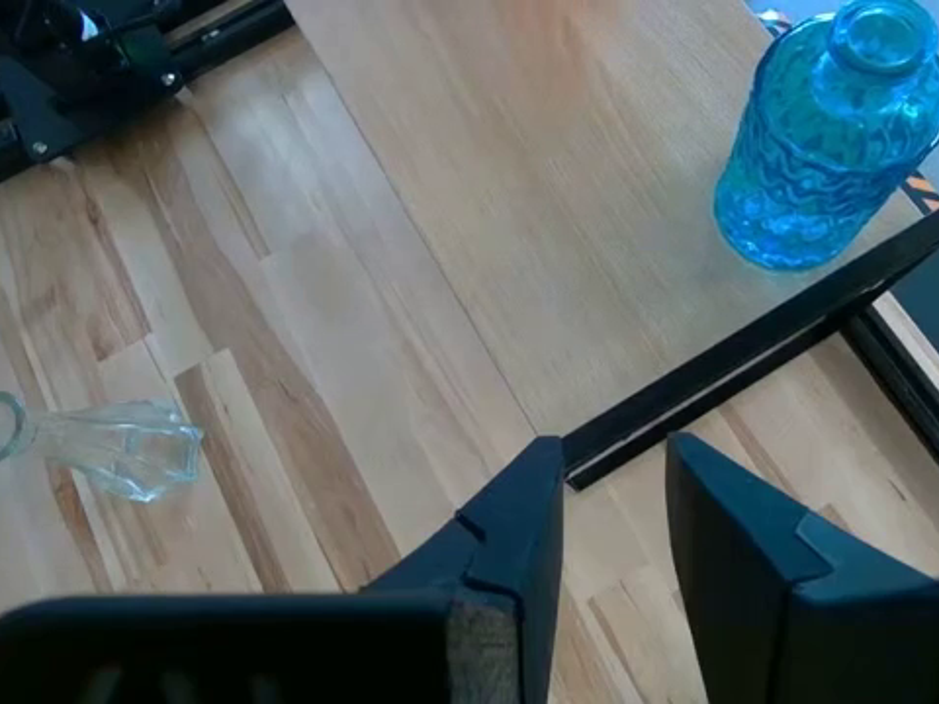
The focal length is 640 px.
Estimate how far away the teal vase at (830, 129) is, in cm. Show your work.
Physical size ≈ 6.3 cm
Endpoints: (757, 64), (897, 189)
Size in pixels = √((897 - 757)² + (189 - 64)²) = 188 px
Depth = focal length · physical size / size in pixels = 640 · 6.3 / 188 = 21.4 cm
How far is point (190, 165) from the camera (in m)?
0.49
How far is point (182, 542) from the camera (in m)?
0.42
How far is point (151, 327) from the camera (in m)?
0.46
